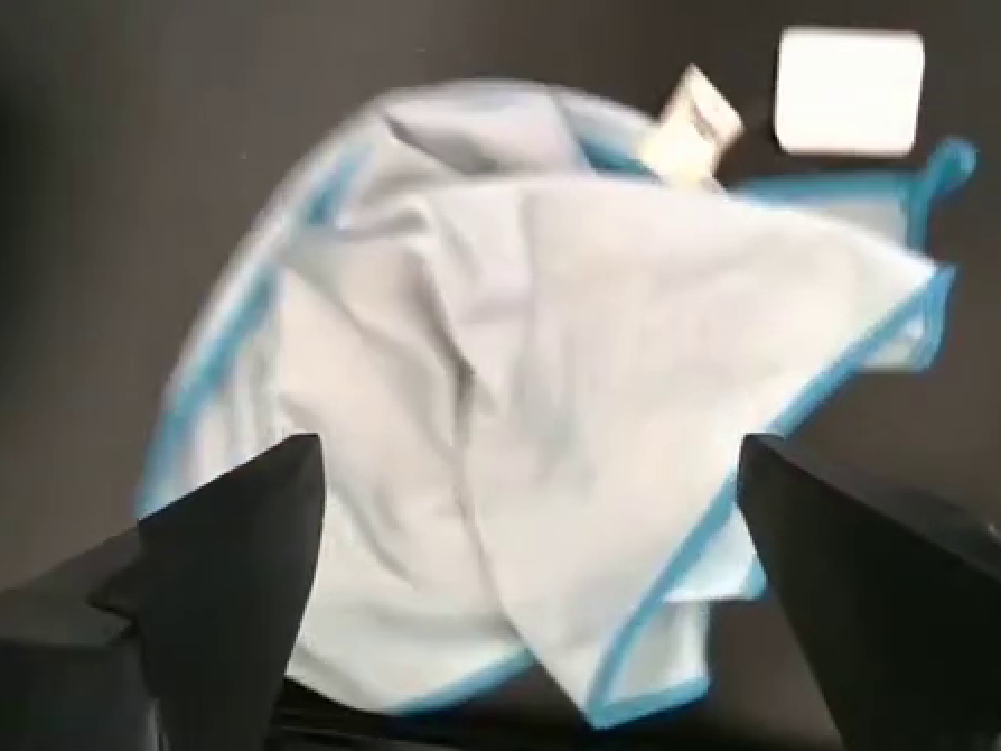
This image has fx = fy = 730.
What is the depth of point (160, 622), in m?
0.061
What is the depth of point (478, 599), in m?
0.245
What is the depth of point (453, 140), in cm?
21.6
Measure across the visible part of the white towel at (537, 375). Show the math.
True span ≈ 19.7 cm
Edge pixels: (370, 710), (636, 178)
Span in pixels = √((636 - 370)² + (710 - 178)²) = 595 px
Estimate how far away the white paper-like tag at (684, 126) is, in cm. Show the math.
True span ≈ 2.4 cm
Edge pixels: (664, 113), (722, 151)
Span in pixels = √((722 - 664)² + (151 - 113)²) = 69 px
Depth = focal length × true span / span in pixels = 730 × 2.4 / 69 = 25.4 cm
